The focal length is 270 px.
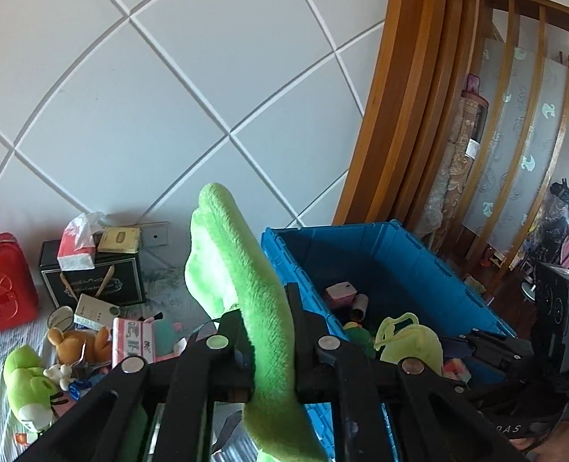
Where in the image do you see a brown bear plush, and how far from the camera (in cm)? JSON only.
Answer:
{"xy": [79, 341], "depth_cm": 41.2}

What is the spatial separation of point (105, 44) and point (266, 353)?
0.67 metres

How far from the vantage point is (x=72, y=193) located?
54.7 cm

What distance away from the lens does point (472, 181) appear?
131.7 cm

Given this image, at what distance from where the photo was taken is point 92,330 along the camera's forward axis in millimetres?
486

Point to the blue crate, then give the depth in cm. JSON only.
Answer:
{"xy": [386, 247], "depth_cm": 76.7}

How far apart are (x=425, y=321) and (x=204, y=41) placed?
0.91 metres

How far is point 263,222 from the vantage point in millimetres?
945

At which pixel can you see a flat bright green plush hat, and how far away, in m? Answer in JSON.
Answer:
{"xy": [258, 311], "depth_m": 0.088}

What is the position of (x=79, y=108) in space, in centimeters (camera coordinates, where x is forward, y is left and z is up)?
(45.3, 47.1, 28.1)

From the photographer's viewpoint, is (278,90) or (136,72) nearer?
(136,72)

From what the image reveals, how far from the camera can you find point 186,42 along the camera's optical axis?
1.658ft

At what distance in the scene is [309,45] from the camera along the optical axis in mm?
658

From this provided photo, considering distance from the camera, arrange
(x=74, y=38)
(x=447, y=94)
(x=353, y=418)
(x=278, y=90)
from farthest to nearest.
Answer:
(x=447, y=94) > (x=278, y=90) > (x=74, y=38) > (x=353, y=418)

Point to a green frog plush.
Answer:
(30,386)

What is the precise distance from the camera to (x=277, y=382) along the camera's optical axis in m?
0.07

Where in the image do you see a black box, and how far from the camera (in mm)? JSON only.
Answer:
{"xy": [93, 279], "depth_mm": 555}

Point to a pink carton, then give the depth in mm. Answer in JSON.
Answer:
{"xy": [135, 339], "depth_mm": 456}

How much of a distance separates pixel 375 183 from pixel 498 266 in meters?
3.26

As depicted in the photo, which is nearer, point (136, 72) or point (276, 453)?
point (276, 453)

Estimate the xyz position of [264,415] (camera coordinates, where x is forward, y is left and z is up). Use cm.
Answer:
(7.0, 0.5, -5.6)

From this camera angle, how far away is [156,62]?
498 mm

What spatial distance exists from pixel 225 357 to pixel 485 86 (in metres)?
1.76
